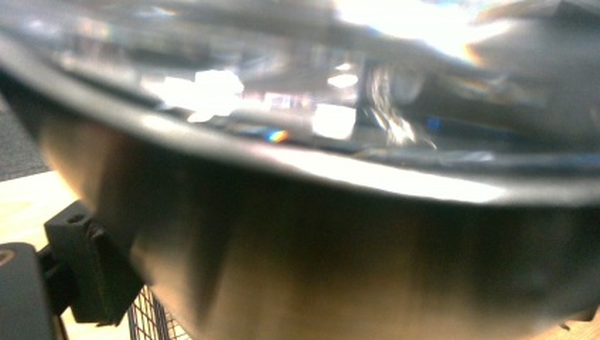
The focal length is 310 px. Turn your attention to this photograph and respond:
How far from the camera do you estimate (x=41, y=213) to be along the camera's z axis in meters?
0.289

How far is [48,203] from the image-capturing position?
0.975 ft
